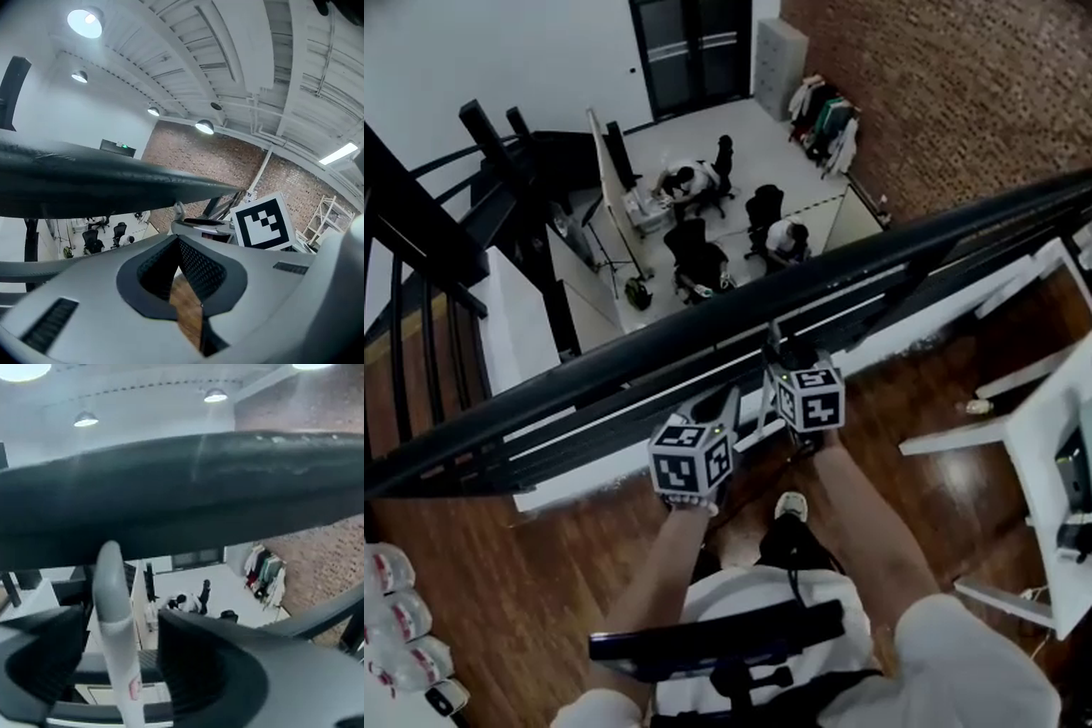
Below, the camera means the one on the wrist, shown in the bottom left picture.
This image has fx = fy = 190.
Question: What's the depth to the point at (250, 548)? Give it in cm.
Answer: 622.6 centimeters

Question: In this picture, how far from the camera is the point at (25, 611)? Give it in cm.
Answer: 111.2 centimeters

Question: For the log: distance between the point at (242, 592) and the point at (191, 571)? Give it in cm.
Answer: 195.6 centimeters

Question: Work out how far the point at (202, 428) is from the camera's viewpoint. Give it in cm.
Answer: 513.8 centimeters

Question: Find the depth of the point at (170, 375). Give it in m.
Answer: 3.744 meters

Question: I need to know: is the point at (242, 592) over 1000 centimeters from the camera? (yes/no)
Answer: no

